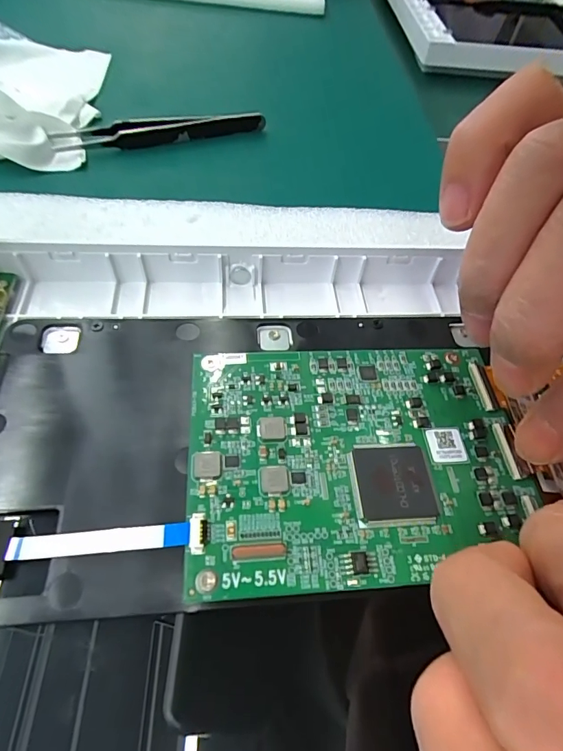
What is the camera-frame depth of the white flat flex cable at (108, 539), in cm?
10.4
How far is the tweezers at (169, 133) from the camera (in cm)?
23.9
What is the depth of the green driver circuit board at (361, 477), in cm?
12.0
